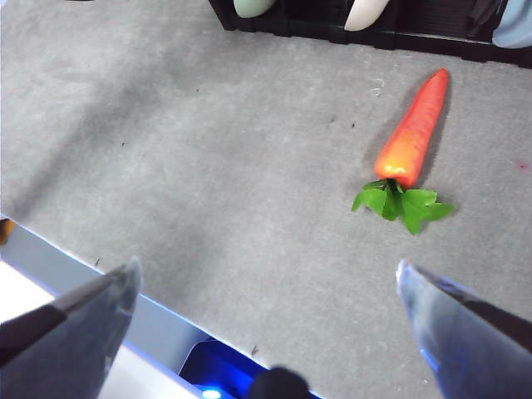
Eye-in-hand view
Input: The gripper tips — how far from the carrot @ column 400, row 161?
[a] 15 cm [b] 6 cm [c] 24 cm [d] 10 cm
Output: c
